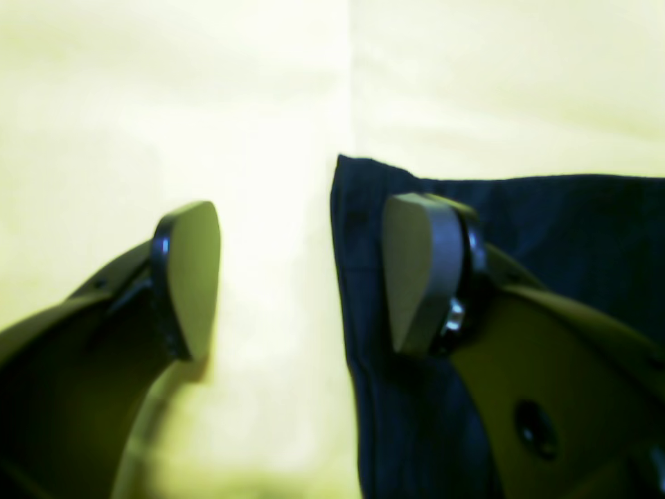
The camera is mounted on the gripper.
the spot at (66,413) vs the spot at (438,168) nearer:
the spot at (66,413)
nearer the camera, the spot at (472,436) or the spot at (414,152):
the spot at (472,436)
the spot at (232,99) or the spot at (468,87) in front:
the spot at (232,99)
estimated depth of the spot at (235,190):
0.146 m
Distance (the spot at (66,413), the spot at (232,99)):
0.128 m
